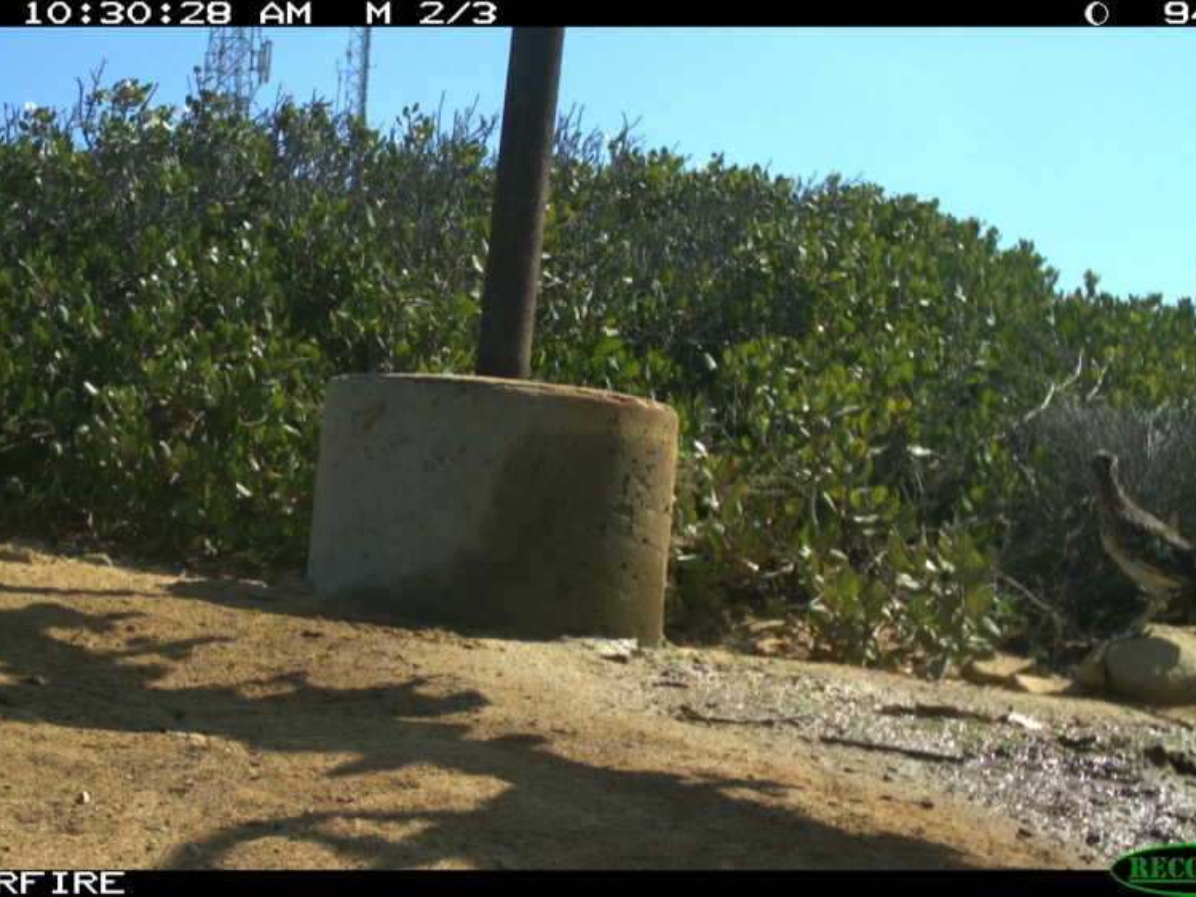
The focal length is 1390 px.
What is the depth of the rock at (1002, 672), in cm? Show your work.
Edges: (962, 665), (1031, 674)
Physical size ≈ 33.2 cm
Size in the image = √((1031 - 962)² + (674 - 665)²) = 70 px
Distance from the camera = focal length × physical size / size in the image = 1390 × 33.2 / 70 = 659.3 cm
